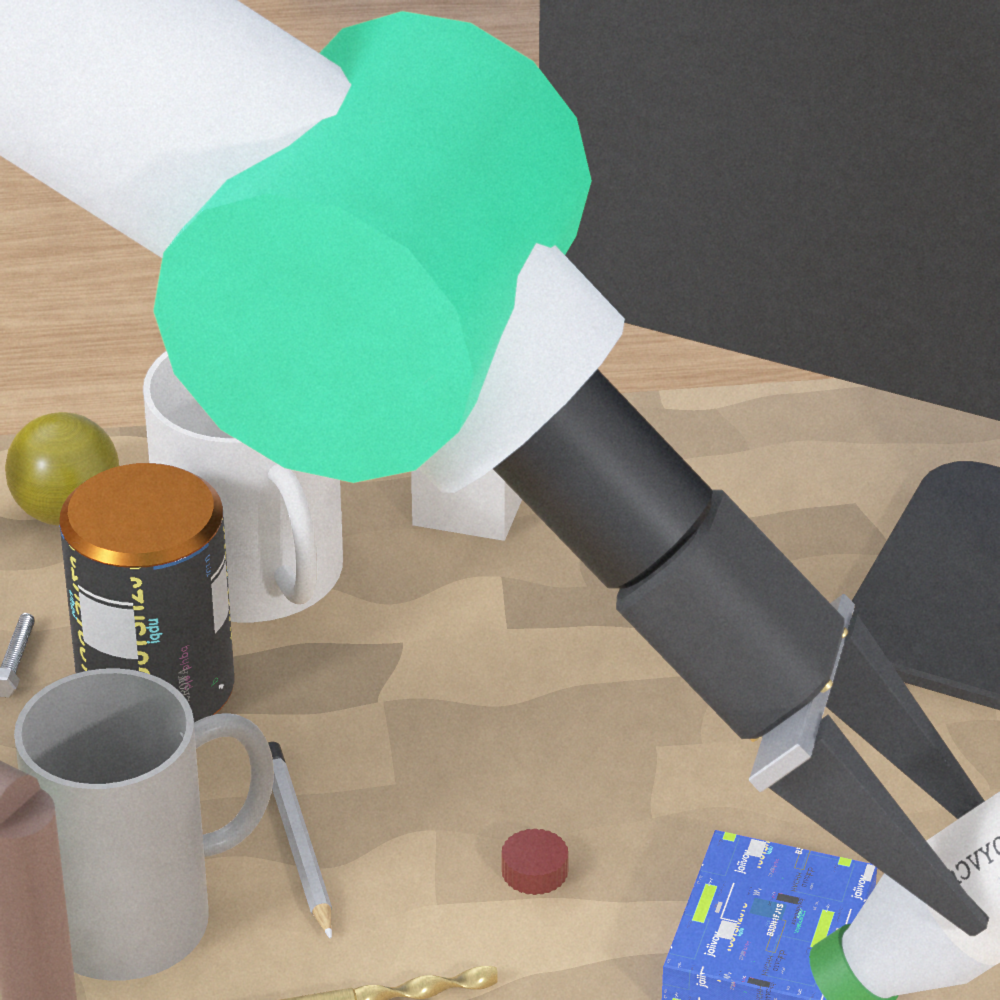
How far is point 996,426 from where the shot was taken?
1.725 m

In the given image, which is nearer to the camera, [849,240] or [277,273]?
[277,273]

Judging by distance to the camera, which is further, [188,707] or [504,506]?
[504,506]

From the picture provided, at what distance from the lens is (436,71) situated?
39.49 inches

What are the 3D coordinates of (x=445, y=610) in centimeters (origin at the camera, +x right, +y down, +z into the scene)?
(-2.7, 5.4, 160.9)

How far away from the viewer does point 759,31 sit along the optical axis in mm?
1486

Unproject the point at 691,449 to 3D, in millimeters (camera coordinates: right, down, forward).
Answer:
(99, -26, 1709)

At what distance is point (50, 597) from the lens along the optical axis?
63.64 inches

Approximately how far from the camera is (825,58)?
1479mm

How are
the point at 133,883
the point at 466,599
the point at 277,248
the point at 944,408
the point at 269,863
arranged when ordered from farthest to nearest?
1. the point at 944,408
2. the point at 466,599
3. the point at 269,863
4. the point at 133,883
5. the point at 277,248

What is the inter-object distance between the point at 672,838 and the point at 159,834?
24.6 centimetres

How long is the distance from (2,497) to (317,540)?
0.614 ft

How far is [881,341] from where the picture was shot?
1.557 meters

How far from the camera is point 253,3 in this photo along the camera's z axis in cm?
337.2

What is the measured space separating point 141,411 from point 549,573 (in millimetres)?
1248

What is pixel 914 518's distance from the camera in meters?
1.648

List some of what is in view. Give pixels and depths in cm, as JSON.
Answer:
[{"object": "bolt", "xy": [15, 655], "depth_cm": 156.8}, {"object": "ball", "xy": [55, 461], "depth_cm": 162.2}]

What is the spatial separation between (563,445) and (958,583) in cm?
63.4
